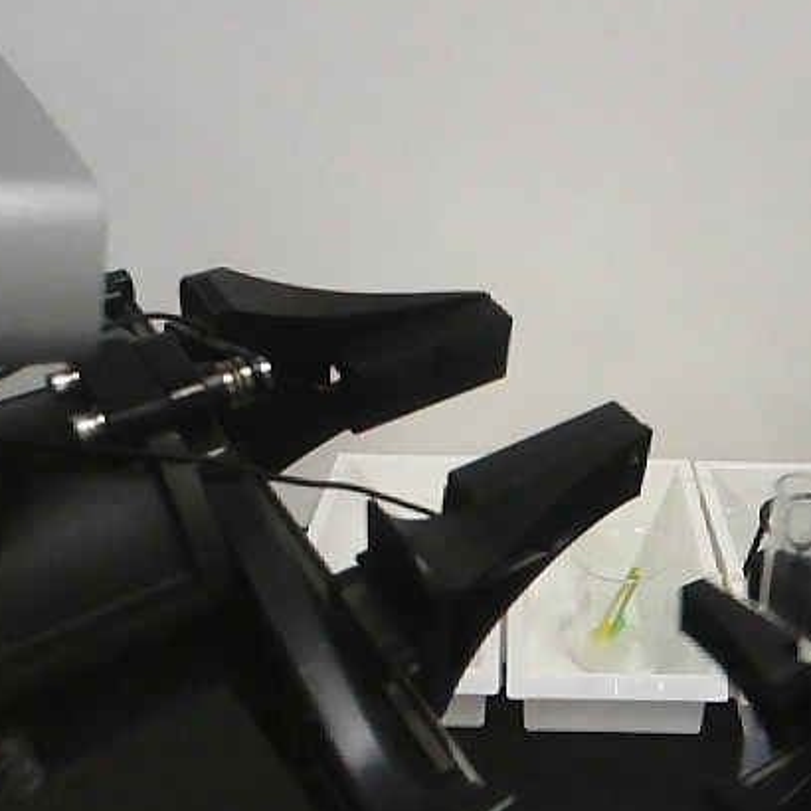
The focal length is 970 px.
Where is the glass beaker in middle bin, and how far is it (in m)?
(618, 639), 0.801 m
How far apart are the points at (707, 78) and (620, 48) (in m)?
0.074
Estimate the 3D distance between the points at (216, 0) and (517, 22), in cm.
24.0
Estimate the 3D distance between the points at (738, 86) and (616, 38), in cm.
10.7
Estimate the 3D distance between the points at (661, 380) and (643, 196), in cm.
17.0
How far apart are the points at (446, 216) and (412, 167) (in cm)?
5.0
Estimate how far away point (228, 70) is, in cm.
79.4
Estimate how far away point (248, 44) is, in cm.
78.3
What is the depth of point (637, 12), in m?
0.769
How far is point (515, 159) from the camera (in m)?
0.816
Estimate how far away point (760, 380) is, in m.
0.892
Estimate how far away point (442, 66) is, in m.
0.786
